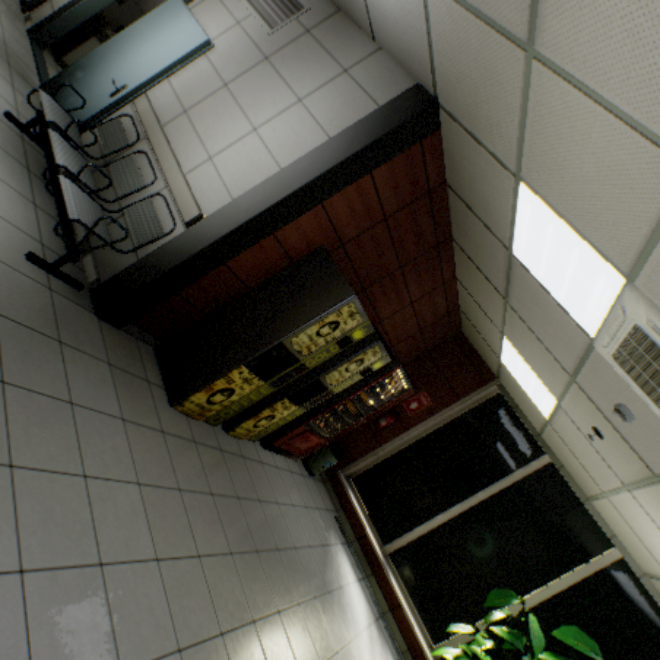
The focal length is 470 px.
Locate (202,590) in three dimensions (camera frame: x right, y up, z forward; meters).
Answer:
(-0.87, -1.74, 3.21)

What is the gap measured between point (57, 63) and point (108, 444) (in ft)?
21.8

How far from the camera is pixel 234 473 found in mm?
4719

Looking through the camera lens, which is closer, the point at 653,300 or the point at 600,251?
the point at 653,300

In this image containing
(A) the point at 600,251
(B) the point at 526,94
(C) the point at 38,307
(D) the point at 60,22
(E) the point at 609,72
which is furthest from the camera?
(D) the point at 60,22

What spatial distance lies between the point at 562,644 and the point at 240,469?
497 centimetres

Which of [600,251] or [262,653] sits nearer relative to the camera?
[600,251]

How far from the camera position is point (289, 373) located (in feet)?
15.2

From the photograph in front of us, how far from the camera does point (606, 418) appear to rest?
4.38 m

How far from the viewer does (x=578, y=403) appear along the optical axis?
4798 mm

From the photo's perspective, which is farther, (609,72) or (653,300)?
(653,300)

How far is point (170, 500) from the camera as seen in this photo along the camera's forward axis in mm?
3422

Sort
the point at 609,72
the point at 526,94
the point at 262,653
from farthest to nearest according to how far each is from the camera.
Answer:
the point at 262,653, the point at 526,94, the point at 609,72

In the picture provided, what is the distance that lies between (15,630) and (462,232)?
4.68m

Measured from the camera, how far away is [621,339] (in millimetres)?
3128

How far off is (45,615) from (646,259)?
337cm

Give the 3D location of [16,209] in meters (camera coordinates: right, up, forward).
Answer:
(-2.49, 0.96, 3.56)

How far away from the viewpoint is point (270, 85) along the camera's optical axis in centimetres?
434

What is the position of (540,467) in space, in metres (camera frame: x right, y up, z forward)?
(3.12, -2.03, 7.22)

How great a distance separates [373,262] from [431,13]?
8.33 ft

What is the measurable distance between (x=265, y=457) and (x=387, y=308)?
2455mm

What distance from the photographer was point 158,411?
3.96 meters

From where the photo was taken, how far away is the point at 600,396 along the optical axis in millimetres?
4173
